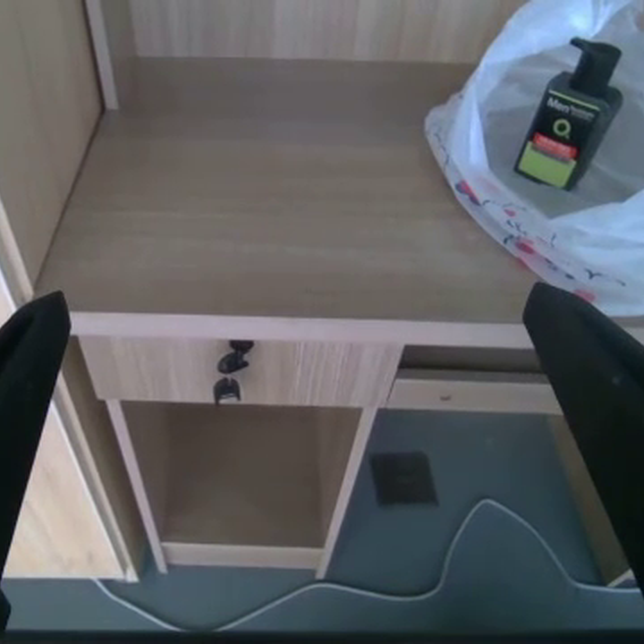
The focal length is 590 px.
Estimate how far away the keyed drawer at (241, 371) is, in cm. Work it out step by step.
Real span ~ 28.6 cm
Edges: (87, 367), (393, 376)
Span in the image = sqrt((393 - 87)**2 + (376 - 367)**2) = 306 px
Depth = focal length * real span / span in the image = 590 * 28.6 / 306 = 55.1 cm
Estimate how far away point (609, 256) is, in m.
0.44
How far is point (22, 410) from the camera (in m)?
0.10
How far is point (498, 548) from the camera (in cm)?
104.2
